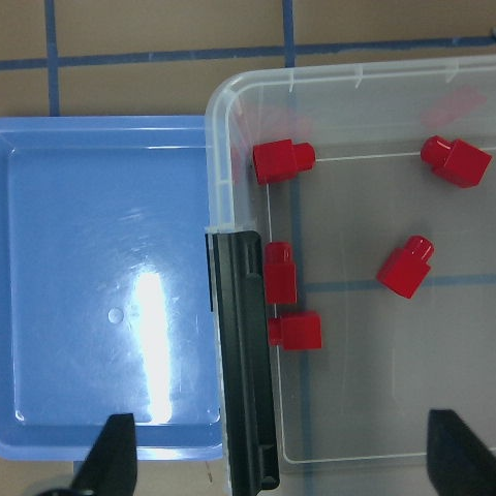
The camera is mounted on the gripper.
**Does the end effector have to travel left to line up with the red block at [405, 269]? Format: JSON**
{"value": false}

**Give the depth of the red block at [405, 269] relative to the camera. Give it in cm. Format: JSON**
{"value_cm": 44.5}

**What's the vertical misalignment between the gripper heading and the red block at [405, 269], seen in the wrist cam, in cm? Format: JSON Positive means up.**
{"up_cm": 0.7}

